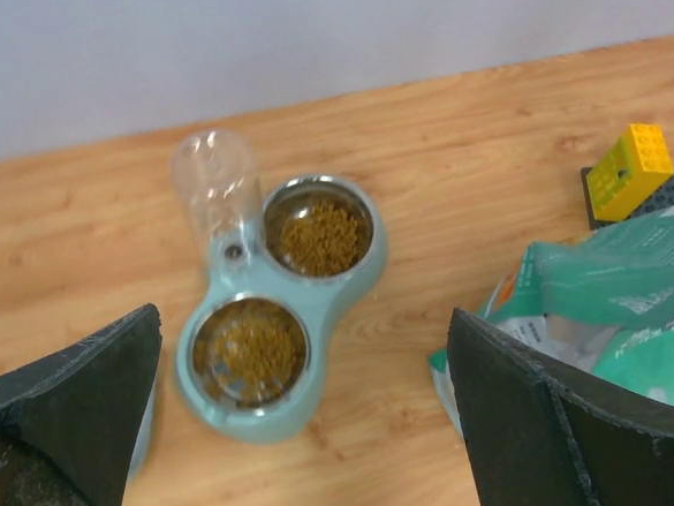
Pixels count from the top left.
Input: Report the depth value at the spot at pixel x=588, y=40. [metres]
Output: ~0.742 metres
Input: From the camera, how far is the spot at pixel x=4, y=482? [metres]
Output: ~0.068 metres
Input: Which is closer: the spot at pixel x=383, y=397, the spot at pixel x=642, y=21?
Output: the spot at pixel x=383, y=397
